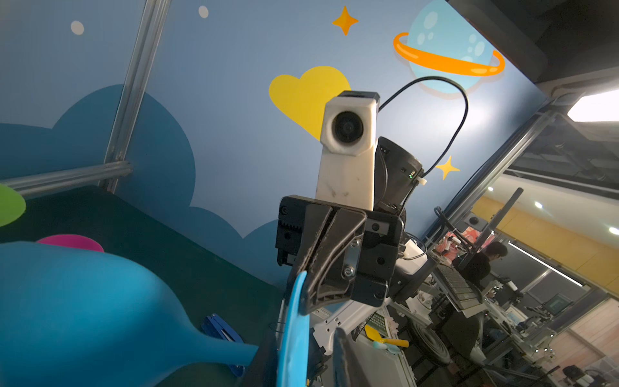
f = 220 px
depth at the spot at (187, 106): 25.7 inches
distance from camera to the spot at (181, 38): 23.4 inches
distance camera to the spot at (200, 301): 23.3 inches
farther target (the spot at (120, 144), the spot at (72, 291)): the spot at (120, 144)
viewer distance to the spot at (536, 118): 23.8 inches
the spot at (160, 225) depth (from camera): 28.4 inches
